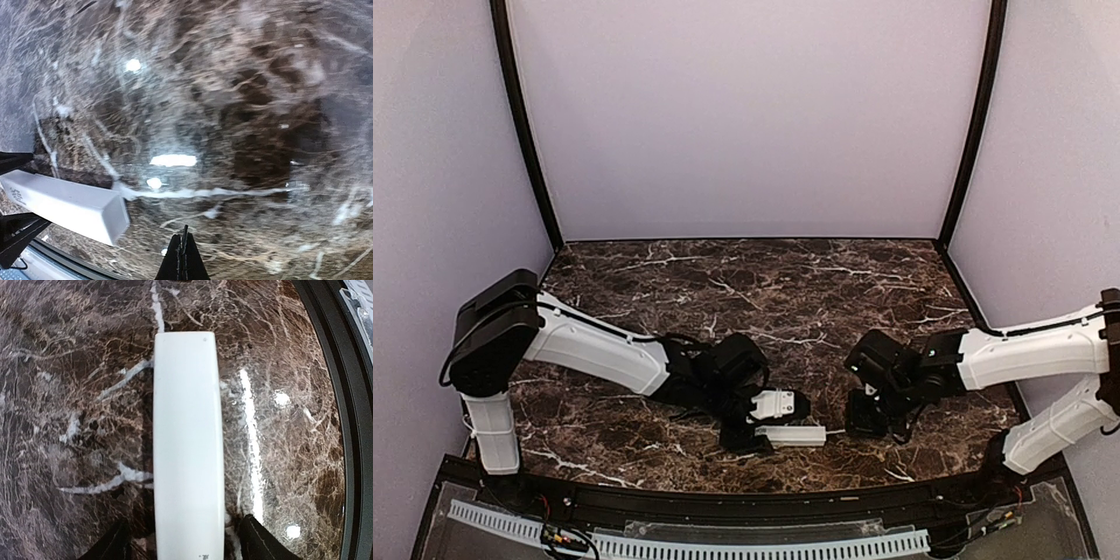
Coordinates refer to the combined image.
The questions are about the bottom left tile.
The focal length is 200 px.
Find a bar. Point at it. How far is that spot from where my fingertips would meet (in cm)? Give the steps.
Where the fingertips would meet: at (186, 526), depth ≈ 9.2 cm
Bar: at (187, 537), depth ≈ 7.2 cm
Ahead = object depth - fingertip depth = 7.2 - 9.2 = -2.0 cm
Right of the fingertips ≈ 0.0 cm
Down from the fingertips ≈ -0.7 cm
Straight-line distance = sqrt(ahead^2 + right^2 + down^2) = sqrt((-2.0)^2 + 0.0^2 + (-0.7)^2) = 2.1 cm
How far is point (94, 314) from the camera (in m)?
0.122
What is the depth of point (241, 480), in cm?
9.9
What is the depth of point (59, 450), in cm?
10.5
